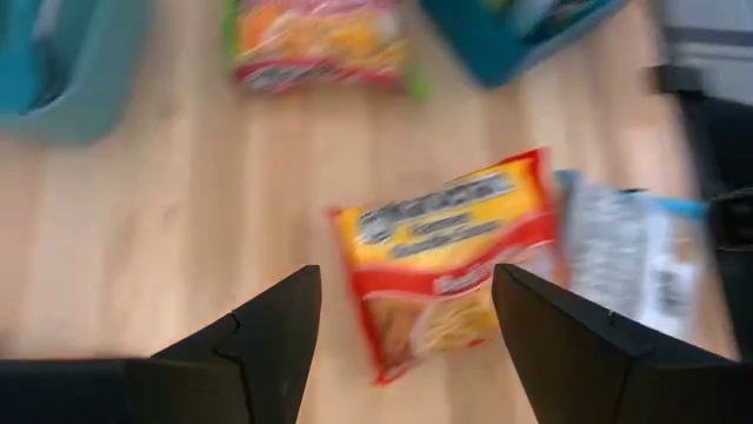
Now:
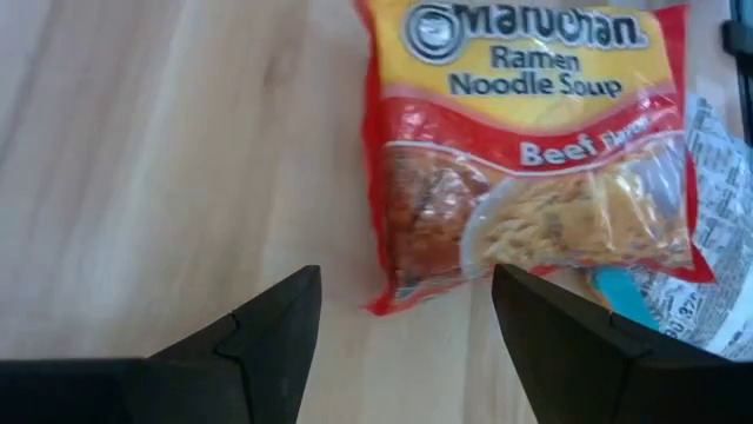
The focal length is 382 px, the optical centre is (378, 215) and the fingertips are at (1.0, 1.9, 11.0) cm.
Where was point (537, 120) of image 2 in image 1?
[445, 262]
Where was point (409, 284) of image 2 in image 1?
[395, 365]
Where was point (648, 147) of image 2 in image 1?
[523, 257]
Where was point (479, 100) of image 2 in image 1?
[408, 259]
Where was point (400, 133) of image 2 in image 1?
[368, 291]
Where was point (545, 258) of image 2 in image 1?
[473, 336]
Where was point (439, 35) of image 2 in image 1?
[377, 229]
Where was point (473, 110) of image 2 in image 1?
[406, 266]
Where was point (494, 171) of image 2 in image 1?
[424, 301]
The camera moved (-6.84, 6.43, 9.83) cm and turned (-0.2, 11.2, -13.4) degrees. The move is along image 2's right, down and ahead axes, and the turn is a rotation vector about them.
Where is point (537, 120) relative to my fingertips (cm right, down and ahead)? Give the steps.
Match in image 1: (445, 262)
Lens distortion: small
Corrected for the turn = (445, 262) rotated by (0.2, -11.2, 13.4) degrees = (358, 266)
Shift in x = 358 - 537 = -179 px
Pixels from centre = 358 - 378 = -20 px
Depth = (focal length · move right - pixels from centre · move ahead) / shift = (382 · (-6.84) - (-20) · 9.83) / (-179) = (-2612.88 - (-196.6)) / (-179) = -2416.28 / (-179) = 13.5 cm
Right of the camera = (x - centre x) · depth / focal length = (537 - 378) · 13.5 / 382 = 5.6 cm
Down from the camera = (y - centre y) · depth / focal length = (120 - 215) · 13.5 / 382 = -3.4 cm
Offset = (right, down, depth) - fingertips = (5.6, -3.4, 13.5) - (1.0, 1.9, 11.0) = (4.6, -5.3, 2.5) cm
Between the fingers? no
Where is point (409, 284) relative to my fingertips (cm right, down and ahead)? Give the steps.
Match in image 1: (395, 365)
Lens distortion: small
Corrected for the turn = (395, 365) rotated by (0.2, -11.2, 13.4) degrees = (285, 357)
Shift in x = 285 - 409 = -124 px
Pixels from centre = 285 - 378 = -93 px
Depth = (focal length · move right - pixels from centre · move ahead) / shift = (382 · (-6.84) - (-93) · 9.83) / (-124) = (-2612.88 - (-914.19)) / (-124) = -1698.69 / (-124) = 13.7 cm
Right of the camera = (x - centre x) · depth / focal length = (409 - 378) · 13.7 / 382 = 1.1 cm
Down from the camera = (y - centre y) · depth / focal length = (284 - 215) · 13.7 / 382 = 2.5 cm
Offset = (right, down, depth) - fingertips = (1.1, 2.5, 13.7) - (1.0, 1.9, 11.0) = (0.1, 0.6, 2.7) cm
Between the fingers? no
